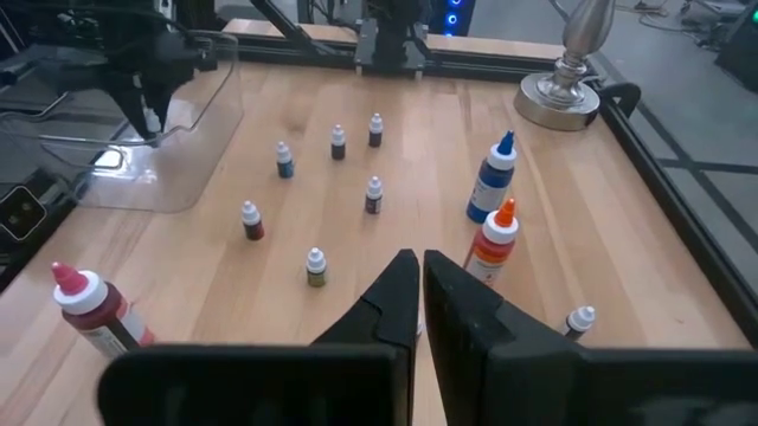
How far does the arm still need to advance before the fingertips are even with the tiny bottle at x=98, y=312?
13.1 centimeters
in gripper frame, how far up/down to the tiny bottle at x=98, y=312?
10.6 centimeters down
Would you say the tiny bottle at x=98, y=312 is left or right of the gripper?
left
